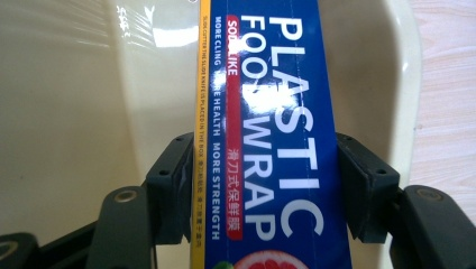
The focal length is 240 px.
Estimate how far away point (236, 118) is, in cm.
8.5
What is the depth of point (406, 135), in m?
0.09
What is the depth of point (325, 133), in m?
0.09
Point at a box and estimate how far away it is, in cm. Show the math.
Pixel: (268, 221)
Edge pixels: (195, 134), (335, 134)
Apparent span = 335 - 195 = 140 px
Actual span: about 4.9 cm
Distance = focal length * actual span / apparent span = 240 * 4.9 / 140 = 8.4 cm
